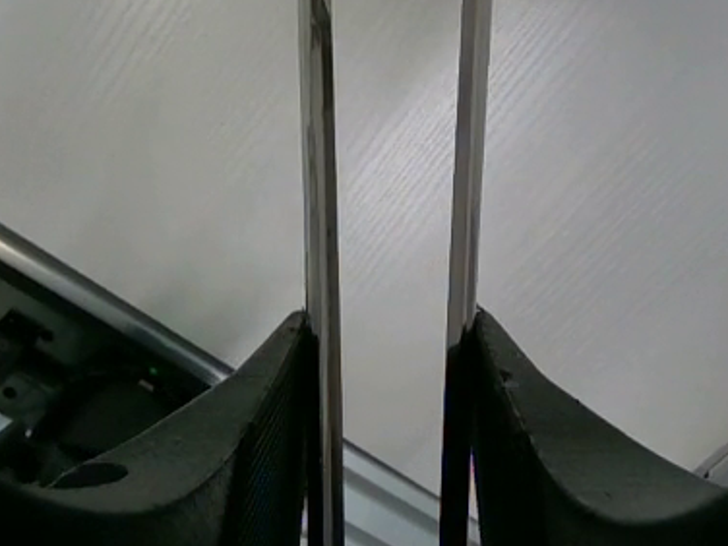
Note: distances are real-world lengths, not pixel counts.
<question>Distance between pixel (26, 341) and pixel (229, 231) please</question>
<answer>115 millimetres</answer>
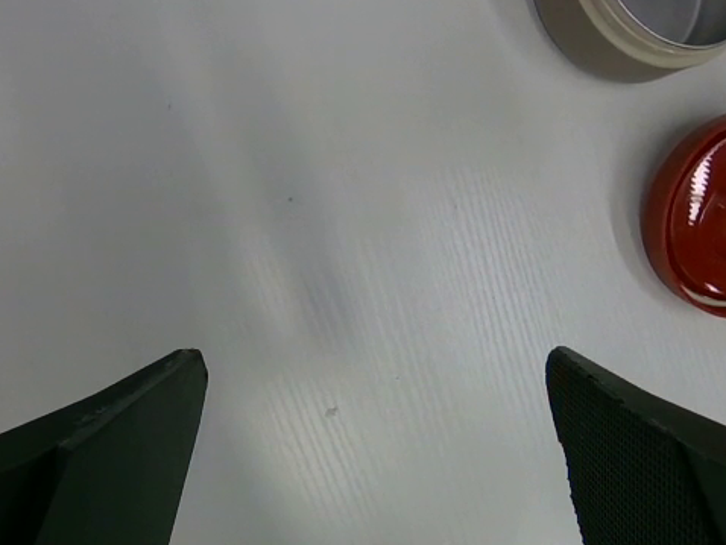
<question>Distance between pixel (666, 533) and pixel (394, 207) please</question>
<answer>230 millimetres</answer>
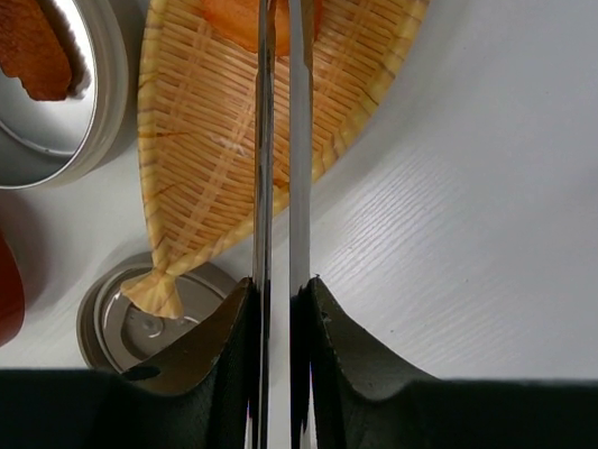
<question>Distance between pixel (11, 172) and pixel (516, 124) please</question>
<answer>247 millimetres</answer>
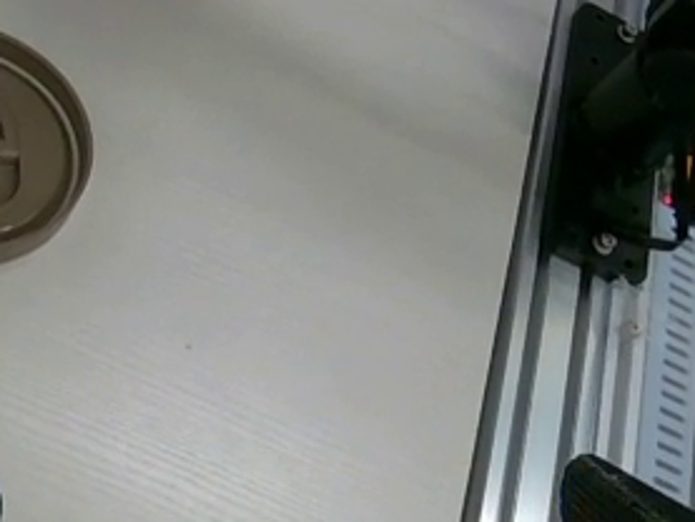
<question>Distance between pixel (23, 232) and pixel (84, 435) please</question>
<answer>95 millimetres</answer>
